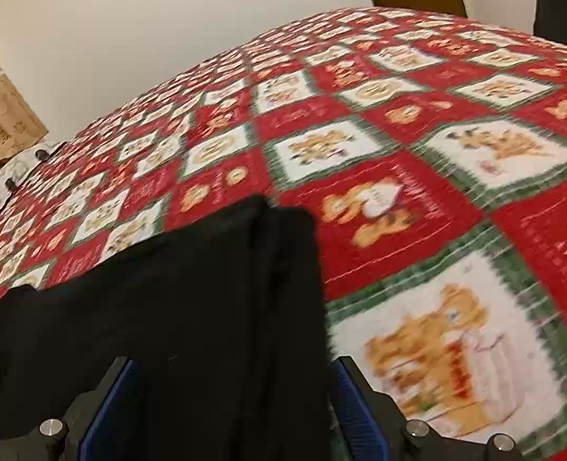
Tell me if point <120, 27> is beyond 80 centimetres from the camera. Reply YES or NO.
YES
How far into the scene is the folded black pants at <185, 343>, counting from the camera (centimeters)?
~12.3 centimetres
depth of point <215, 18> relative to the red checked bedspread at <467, 185>, how much more
I need it in centimeters.
~170.1 centimetres
checking depth order, point <311, 210> or point <455, 360> nearer the camera?
point <455, 360>
what is distance of point <105, 85> to the camera
I need it in centimeters.
~185.8 centimetres
